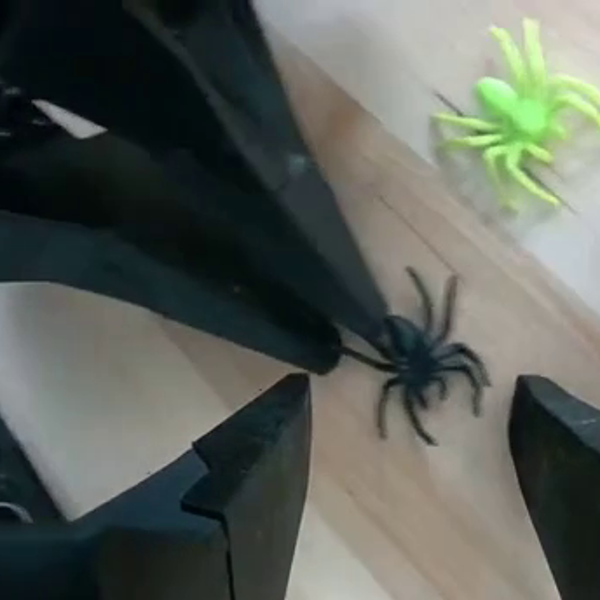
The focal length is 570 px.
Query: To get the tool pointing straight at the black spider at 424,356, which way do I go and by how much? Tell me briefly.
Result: The offset is 1 millimetre to the right and 6 millimetres up.
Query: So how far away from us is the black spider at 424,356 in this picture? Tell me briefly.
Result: I'd say 116 millimetres.
